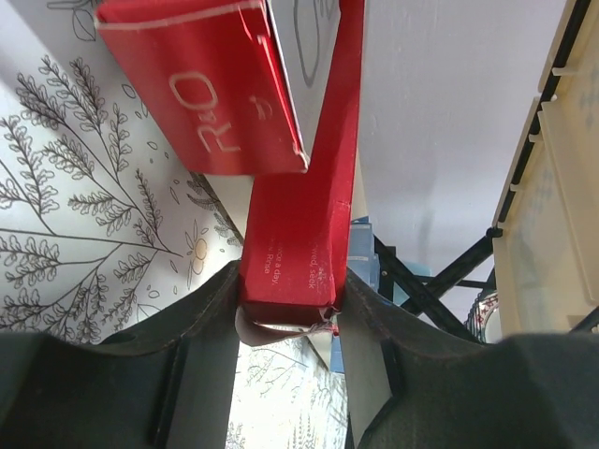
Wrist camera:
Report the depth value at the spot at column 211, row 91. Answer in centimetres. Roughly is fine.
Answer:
Roughly 8 centimetres.
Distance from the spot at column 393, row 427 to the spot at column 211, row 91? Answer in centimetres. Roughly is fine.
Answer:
Roughly 8 centimetres.
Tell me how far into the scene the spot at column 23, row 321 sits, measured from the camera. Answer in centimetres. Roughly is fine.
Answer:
Roughly 10 centimetres.
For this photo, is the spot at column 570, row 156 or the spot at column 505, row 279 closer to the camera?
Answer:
The spot at column 570, row 156.
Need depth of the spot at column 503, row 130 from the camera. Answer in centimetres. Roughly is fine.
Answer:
Roughly 48 centimetres.
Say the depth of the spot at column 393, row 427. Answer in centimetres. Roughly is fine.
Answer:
Roughly 7 centimetres.
